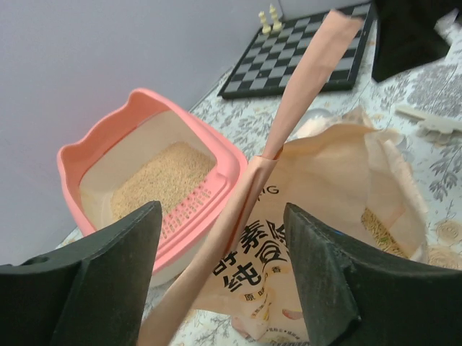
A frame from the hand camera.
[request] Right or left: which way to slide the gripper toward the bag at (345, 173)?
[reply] right
